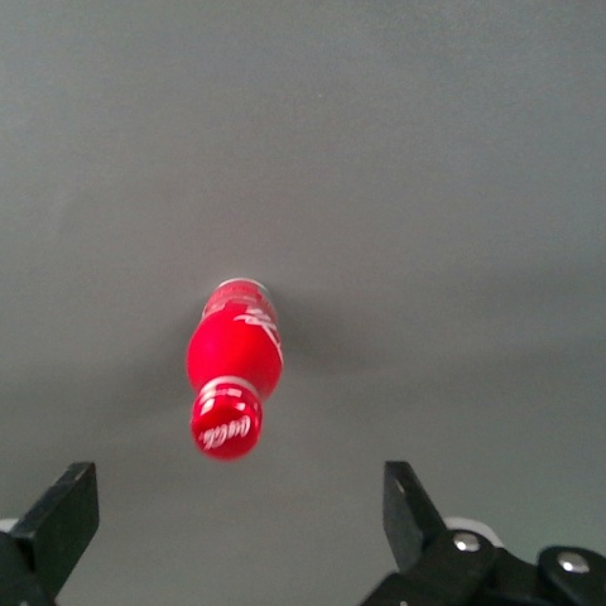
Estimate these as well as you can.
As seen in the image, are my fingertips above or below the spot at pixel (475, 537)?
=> Above
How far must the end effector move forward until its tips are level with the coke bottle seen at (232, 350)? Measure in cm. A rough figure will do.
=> Approximately 9 cm
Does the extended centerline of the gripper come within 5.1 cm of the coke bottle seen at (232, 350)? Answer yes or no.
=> Yes
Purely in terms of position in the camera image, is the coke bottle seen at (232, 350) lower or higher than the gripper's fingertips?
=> Higher
